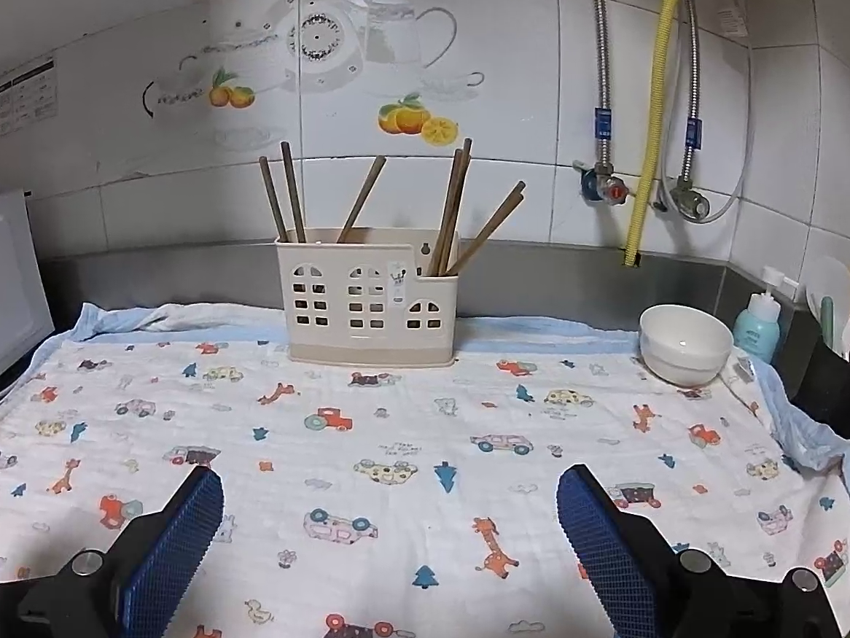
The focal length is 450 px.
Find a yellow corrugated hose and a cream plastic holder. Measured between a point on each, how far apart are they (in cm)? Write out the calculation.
Yellow corrugated hose: at (644, 180), depth ≈ 50.1 cm
Cream plastic holder: at (361, 302), depth ≈ 47.5 cm
Difference across the image ≈ 41.4 cm
Depth difference = 50.1 - 47.5 = 2.6 cm
Distance = √(difference across the image² + depth difference²) = √(41.4² + 2.6²) = 41.5 cm
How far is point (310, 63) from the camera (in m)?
0.478
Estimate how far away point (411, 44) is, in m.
0.463
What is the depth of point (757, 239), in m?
0.482
